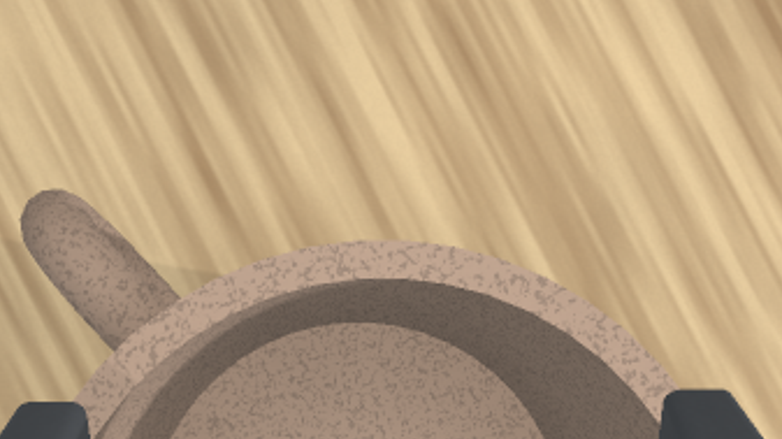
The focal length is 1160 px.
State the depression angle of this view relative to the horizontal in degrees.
81°
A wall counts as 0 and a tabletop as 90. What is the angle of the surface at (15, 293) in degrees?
90°
